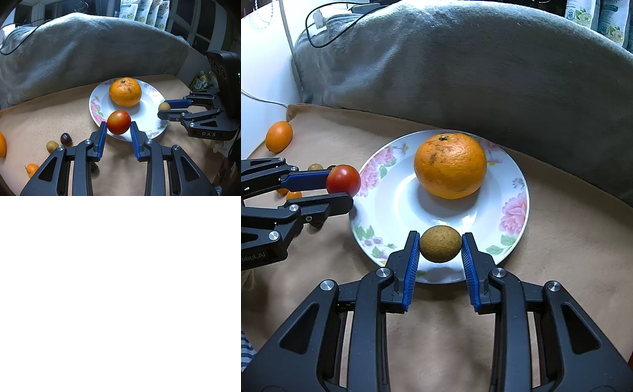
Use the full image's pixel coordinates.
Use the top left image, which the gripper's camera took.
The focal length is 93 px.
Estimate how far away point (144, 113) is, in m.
0.209
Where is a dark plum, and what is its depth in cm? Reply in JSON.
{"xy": [66, 138], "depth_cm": 13.3}
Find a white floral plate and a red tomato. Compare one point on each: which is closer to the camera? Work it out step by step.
White floral plate: pixel (96, 105), depth ~ 18.5 cm
Red tomato: pixel (118, 122), depth ~ 10.8 cm
Comparison: 10.8 < 18.5
Closer: red tomato
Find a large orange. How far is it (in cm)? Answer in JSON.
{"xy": [125, 91], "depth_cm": 18.0}
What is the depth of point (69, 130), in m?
0.160
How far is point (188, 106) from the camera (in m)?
0.139
